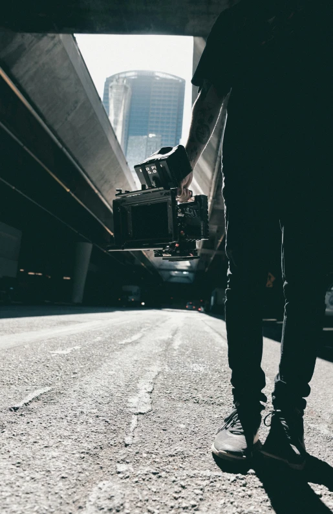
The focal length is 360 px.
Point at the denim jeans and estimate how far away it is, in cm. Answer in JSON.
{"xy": [300, 272], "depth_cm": 104.0}
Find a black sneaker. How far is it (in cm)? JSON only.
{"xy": [286, 438], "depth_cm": 92.8}
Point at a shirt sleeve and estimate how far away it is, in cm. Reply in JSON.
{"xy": [219, 54], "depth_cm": 125.5}
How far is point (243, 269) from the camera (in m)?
1.100
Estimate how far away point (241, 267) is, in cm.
110.5
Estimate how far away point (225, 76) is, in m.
1.268
